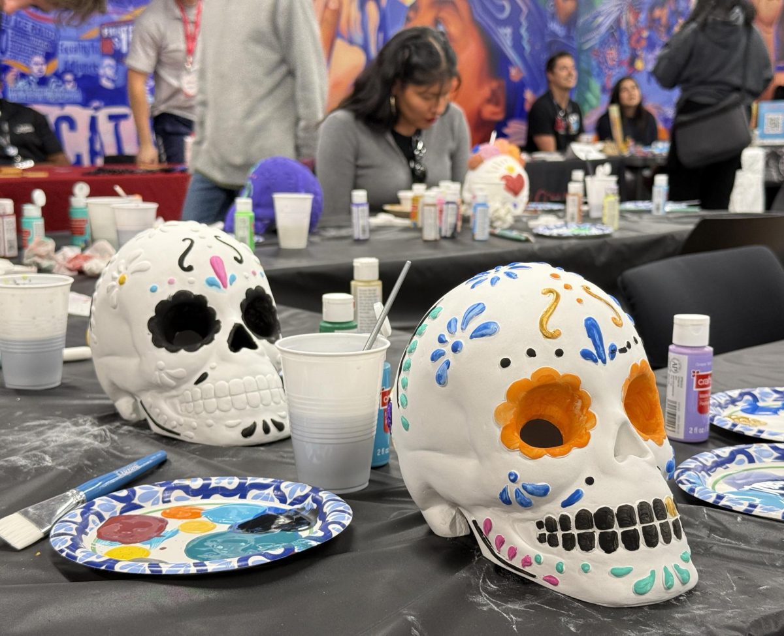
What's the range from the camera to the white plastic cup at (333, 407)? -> 104.3 cm
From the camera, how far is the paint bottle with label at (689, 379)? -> 116.7 cm
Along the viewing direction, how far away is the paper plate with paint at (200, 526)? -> 97.7 cm
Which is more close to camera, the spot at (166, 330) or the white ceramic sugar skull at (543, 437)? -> the white ceramic sugar skull at (543, 437)
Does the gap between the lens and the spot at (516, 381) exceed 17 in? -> yes
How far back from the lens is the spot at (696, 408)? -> 117.1 cm
